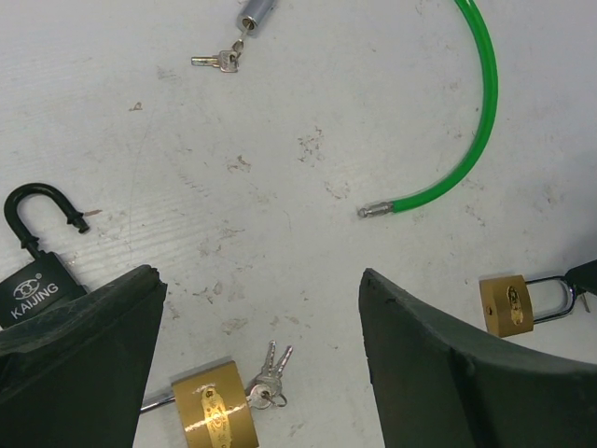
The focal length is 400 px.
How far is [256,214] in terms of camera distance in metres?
0.34

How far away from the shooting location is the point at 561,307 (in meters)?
0.45

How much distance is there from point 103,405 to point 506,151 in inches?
18.37

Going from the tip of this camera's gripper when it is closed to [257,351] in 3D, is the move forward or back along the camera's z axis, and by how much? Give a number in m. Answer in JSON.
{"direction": "forward", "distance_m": 0.178}

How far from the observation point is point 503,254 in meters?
0.43

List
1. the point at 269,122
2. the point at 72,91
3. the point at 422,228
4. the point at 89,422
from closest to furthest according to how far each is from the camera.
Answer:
the point at 89,422 < the point at 72,91 < the point at 269,122 < the point at 422,228

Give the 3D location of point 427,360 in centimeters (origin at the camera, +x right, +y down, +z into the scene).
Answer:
(2.6, 2.7, 8.2)

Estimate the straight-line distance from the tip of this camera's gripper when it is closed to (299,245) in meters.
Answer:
0.20

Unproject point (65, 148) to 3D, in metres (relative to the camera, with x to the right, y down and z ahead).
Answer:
(-0.178, -0.058, 0.296)

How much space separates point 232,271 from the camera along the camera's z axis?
32.9 centimetres

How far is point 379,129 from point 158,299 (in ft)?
1.02

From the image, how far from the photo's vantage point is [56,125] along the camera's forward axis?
29.6 centimetres

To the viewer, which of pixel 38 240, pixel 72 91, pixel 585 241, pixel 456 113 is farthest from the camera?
pixel 585 241

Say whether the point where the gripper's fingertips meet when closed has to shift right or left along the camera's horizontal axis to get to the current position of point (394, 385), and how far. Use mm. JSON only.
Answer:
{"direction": "right", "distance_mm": 40}

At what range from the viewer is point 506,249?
1.419 feet

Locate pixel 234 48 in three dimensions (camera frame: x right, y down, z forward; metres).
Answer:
(-0.056, -0.154, 0.351)

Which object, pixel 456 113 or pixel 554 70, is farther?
pixel 554 70

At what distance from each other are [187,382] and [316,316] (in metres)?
0.12

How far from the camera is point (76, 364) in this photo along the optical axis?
8.3 cm

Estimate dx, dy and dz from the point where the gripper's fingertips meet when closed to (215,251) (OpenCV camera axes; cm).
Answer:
(-5.2, 0.4, 17.7)

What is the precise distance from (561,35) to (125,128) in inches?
20.48

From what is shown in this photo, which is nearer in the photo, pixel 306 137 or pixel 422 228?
pixel 306 137

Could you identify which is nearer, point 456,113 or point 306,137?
point 306,137

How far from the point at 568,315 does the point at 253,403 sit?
1.166ft

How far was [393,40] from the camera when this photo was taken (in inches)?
16.54

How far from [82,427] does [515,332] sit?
0.41m

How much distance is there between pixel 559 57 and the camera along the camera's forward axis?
1.654ft
